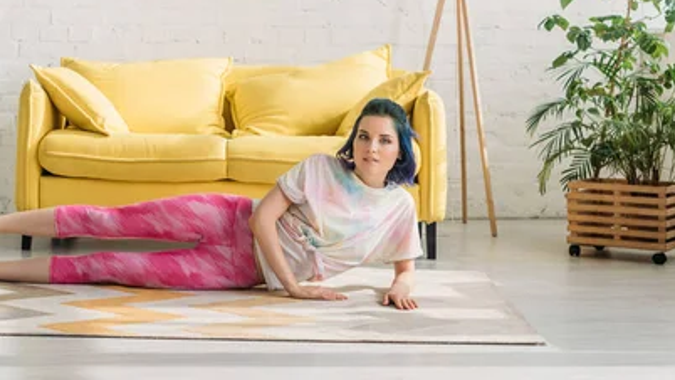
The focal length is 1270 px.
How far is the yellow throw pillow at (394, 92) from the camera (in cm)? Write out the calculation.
Edges: (335, 134), (428, 74)
Real size ≈ 44.9 cm
Apparent size = sqrt((428 - 335)^2 + (134 - 74)^2) = 111 px
Depth = focal length * real size / apparent size = 1270 * 44.9 / 111 = 513.7 cm
